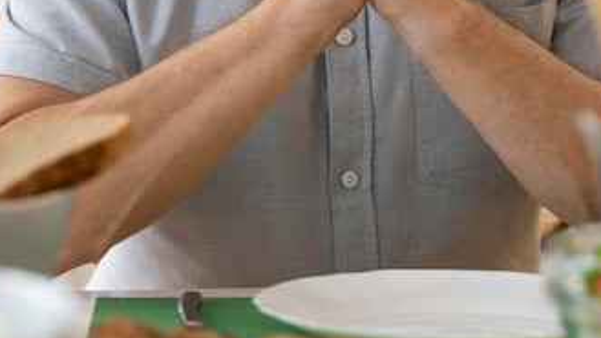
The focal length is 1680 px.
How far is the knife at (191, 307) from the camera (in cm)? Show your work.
Edges: (189, 290), (190, 328)
Physical span parallel to the image plane ≈ 2.6 cm
Span in the image = √((190 − 189)² + (328 − 290)²) = 38 px
Depth = focal length × physical span / span in the image = 1680 × 2.6 / 38 = 114.9 cm
